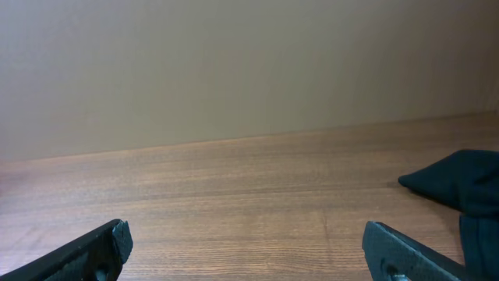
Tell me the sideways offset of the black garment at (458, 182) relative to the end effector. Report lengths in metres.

Right 0.283m.

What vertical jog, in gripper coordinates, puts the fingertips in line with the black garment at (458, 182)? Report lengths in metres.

Down 0.121m.

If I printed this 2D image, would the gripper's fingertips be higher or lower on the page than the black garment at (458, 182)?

Lower.

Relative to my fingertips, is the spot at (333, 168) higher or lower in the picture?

Higher.

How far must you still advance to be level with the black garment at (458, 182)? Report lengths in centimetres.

21.4cm.

